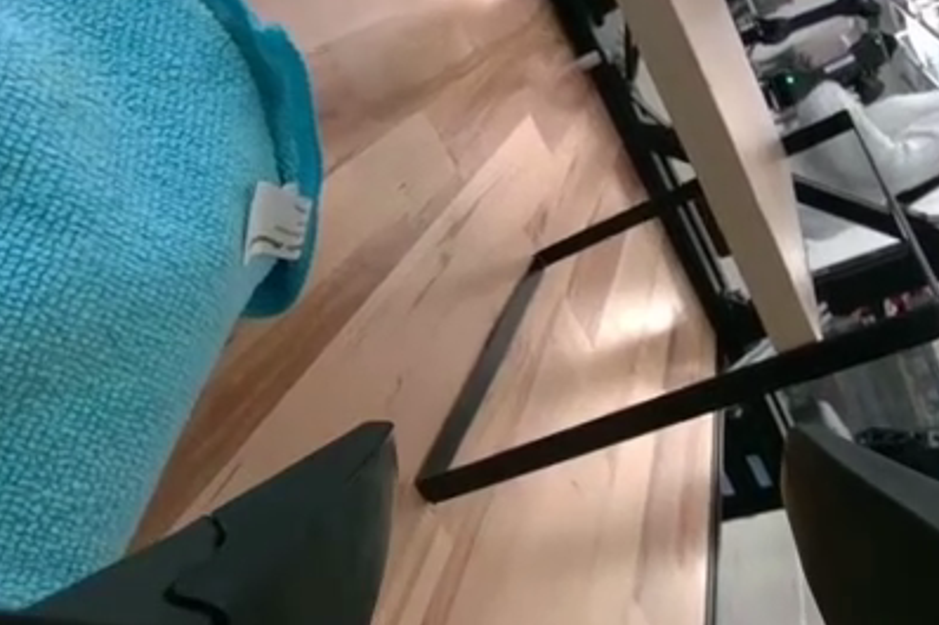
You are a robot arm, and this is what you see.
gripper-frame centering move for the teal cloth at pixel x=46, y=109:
4.2 inches left, 1.8 inches up
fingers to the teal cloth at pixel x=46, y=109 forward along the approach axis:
2.2 inches
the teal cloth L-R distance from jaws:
4.2 inches left
